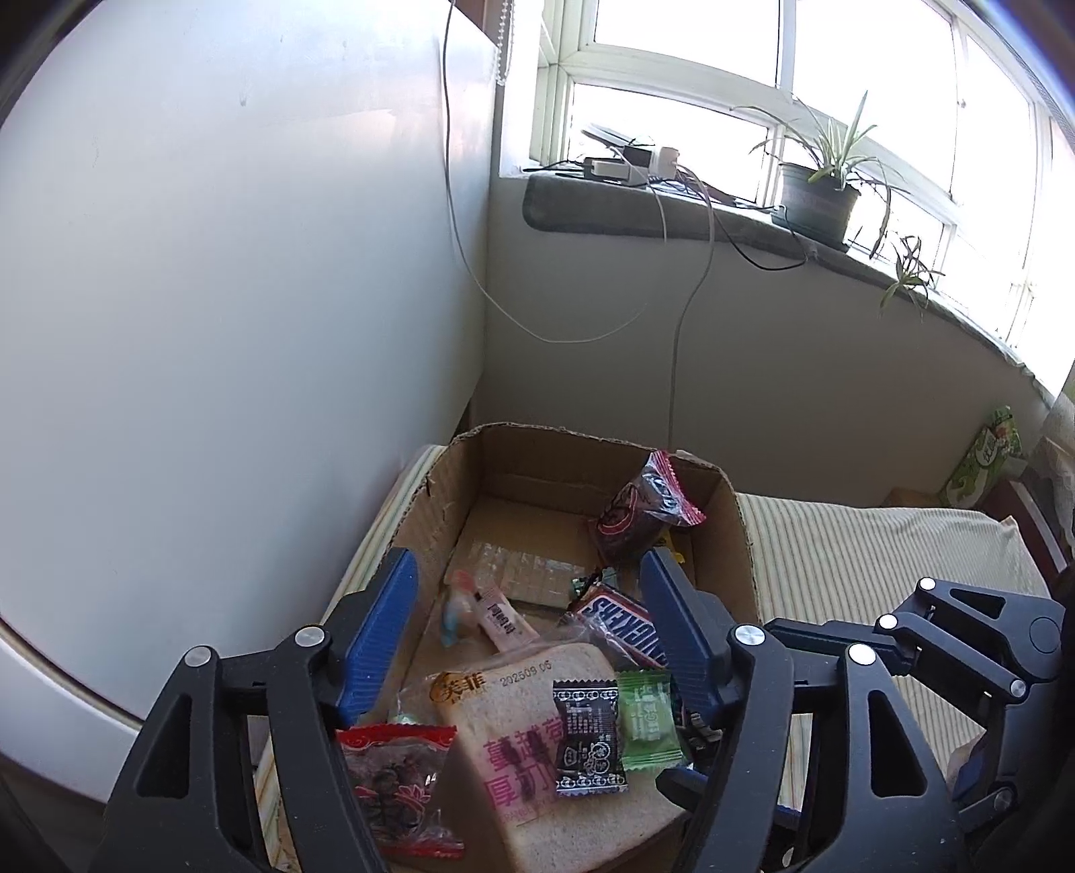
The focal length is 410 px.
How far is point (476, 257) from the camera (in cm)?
48.3
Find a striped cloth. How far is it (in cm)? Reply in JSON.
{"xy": [861, 557], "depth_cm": 25.5}
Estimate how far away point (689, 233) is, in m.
0.475
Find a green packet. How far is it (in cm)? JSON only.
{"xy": [648, 718], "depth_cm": 13.7}
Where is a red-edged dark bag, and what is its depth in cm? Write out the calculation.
Location: (638, 511)
Edges: (596, 536), (680, 485)
Size in pixels = √((680 - 596)² + (536 - 485)²) = 98 px
Real size ≈ 5.6 cm
Depth = focal length × real size / size in pixels = 410 × 5.6 / 98 = 23.4 cm
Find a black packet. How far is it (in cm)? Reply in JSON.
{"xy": [588, 734], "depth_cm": 12.8}
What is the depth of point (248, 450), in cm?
15.8
